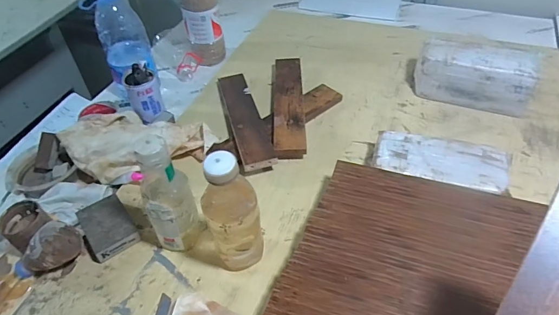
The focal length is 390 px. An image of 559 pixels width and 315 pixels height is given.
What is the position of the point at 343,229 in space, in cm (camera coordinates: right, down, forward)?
(9.0, 10.2, 55.0)

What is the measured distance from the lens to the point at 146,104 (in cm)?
76.5

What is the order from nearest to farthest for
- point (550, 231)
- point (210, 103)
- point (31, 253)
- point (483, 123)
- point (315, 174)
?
point (550, 231)
point (31, 253)
point (315, 174)
point (483, 123)
point (210, 103)

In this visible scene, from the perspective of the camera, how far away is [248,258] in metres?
0.558

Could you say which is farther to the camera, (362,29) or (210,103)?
(362,29)

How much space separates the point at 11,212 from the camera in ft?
1.938

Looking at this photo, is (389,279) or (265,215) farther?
(265,215)

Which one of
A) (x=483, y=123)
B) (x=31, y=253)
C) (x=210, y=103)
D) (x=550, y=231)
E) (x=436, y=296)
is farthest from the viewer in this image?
(x=210, y=103)

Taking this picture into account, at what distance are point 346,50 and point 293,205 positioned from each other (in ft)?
1.655

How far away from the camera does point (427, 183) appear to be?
1.998 ft

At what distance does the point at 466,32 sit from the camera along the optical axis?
105.8cm

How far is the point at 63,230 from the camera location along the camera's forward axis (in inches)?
23.58

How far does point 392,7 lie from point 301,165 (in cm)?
70.0

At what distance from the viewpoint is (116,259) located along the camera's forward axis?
592 mm

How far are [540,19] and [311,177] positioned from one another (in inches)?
35.15

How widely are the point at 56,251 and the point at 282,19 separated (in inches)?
32.63

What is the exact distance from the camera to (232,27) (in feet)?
3.807

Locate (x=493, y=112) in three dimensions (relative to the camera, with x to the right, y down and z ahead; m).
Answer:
(0.438, -0.092, 0.804)

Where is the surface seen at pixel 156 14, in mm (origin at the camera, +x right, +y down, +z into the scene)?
(-491, -571, 1537)

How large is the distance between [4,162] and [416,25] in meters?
1.062

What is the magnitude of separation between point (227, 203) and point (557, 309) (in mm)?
330

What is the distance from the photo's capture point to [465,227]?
0.535 metres

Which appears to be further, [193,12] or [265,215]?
[193,12]
